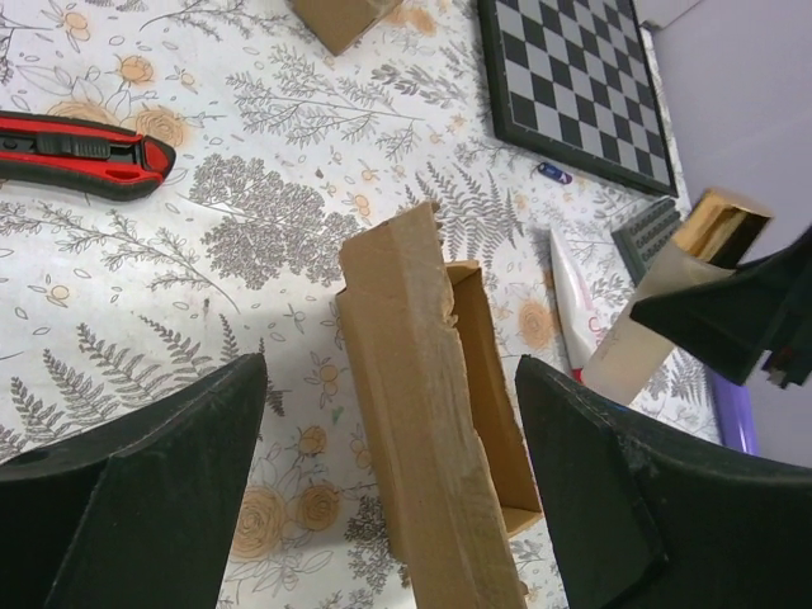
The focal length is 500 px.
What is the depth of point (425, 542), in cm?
19.5
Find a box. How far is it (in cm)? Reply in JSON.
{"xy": [444, 437], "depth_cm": 18.5}
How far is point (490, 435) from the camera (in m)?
0.352
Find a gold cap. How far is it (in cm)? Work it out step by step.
Pixel: (726, 221)
Edges: (700, 260), (743, 197)
Size in the image = √((743 − 700)² + (260 − 197)²) = 76 px
Physical size ≈ 4.4 cm
Distance from the camera = focal length × physical size ÷ size in the image = 500 × 4.4 ÷ 76 = 28.9 cm
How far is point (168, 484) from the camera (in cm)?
8.7
